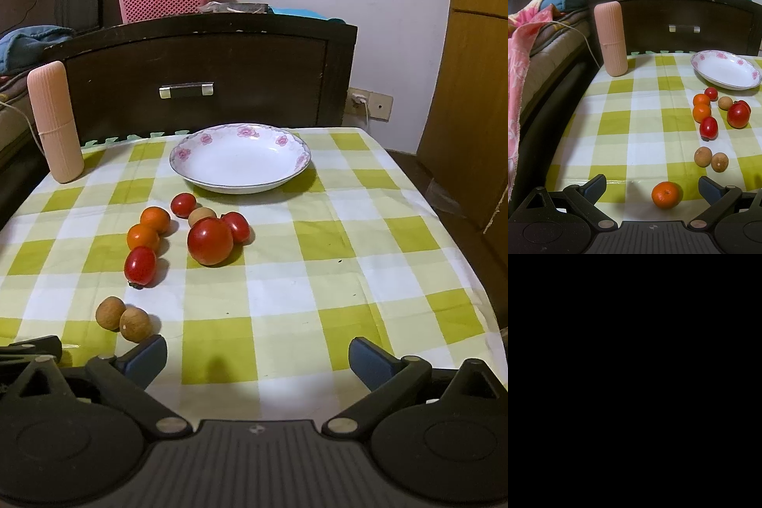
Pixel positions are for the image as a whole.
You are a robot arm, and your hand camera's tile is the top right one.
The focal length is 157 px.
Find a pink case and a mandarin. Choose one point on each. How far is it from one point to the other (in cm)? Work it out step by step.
Pink case: pixel (613, 40), depth ≈ 28.2 cm
Mandarin: pixel (665, 195), depth ≈ 16.9 cm
Gap across the image ≈ 29.9 cm
Depth gap = 28.2 - 16.9 = 11.3 cm
Straight-line distance = √(gap across the image² + depth gap²) = √(29.9² + 11.3²) = 32.0 cm
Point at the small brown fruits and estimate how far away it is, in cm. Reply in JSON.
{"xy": [703, 156], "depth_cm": 20.6}
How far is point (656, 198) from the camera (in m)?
0.17
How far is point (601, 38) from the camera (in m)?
0.28
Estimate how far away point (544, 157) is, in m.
0.22
